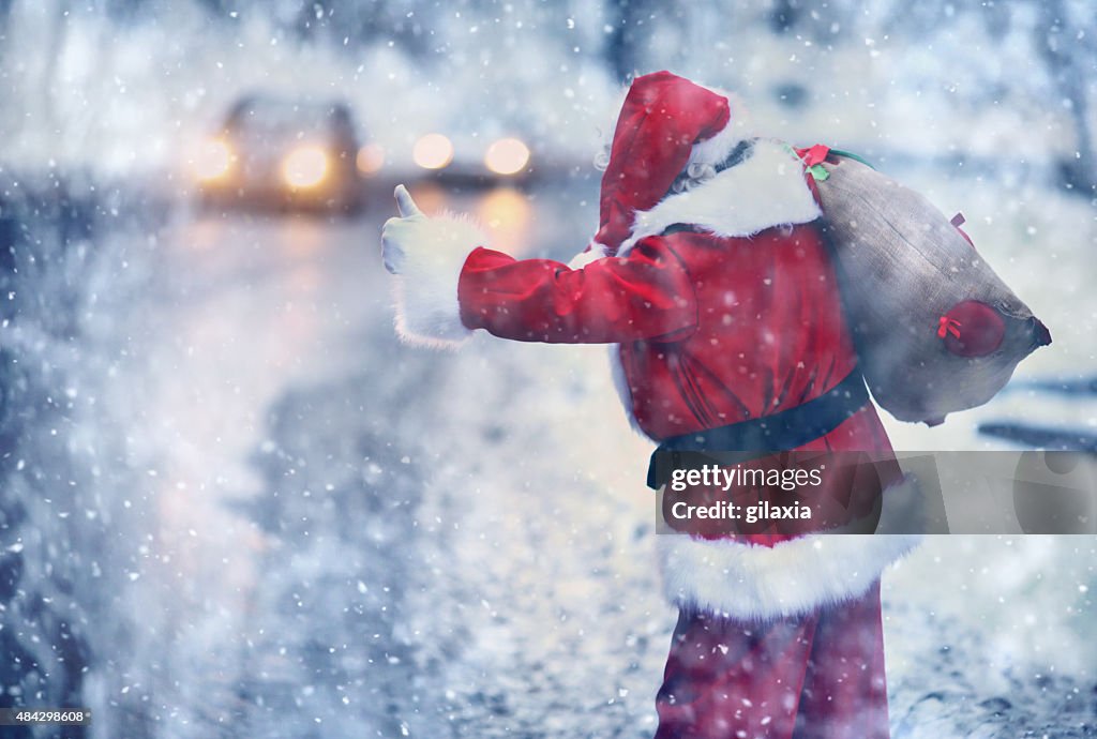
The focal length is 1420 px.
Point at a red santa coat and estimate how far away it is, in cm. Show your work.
Pixel: (692, 351)
Edges: (464, 224), (889, 561)
Span in pixels = √((889 − 464)² + (561 − 224)²) = 542 px
Actual span ≈ 104.5 cm
Distance = focal length × actual span / span in pixels = 1420 × 104.5 / 542 = 273.8 cm
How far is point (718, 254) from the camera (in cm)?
270.5
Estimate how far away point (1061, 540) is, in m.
2.890
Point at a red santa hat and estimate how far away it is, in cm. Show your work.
Pixel: (659, 146)
Edges: (591, 244), (705, 89)
Span in pixels = √((705 − 591)² + (244 − 89)²) = 192 px
Actual span ≈ 37.0 cm
Distance = focal length × actual span / span in pixels = 1420 × 37.0 / 192 = 273.6 cm
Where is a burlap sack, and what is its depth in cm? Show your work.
Pixel: (919, 298)
Edges: (831, 155), (986, 402)
Span in pixels = √((986 − 831)² + (402 − 155)²) = 292 px
Actual span ≈ 55.3 cm
Distance = focal length × actual span / span in pixels = 1420 × 55.3 / 292 = 268.9 cm
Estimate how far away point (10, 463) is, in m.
3.005
